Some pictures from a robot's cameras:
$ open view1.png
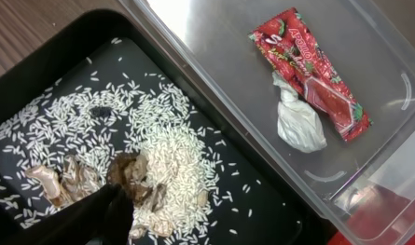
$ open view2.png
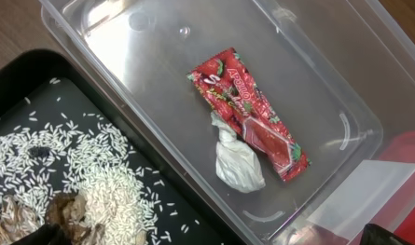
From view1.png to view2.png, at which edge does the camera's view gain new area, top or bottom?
Top

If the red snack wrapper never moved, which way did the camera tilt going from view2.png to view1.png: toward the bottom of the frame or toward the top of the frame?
Toward the bottom of the frame

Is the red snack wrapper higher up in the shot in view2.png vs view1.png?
No

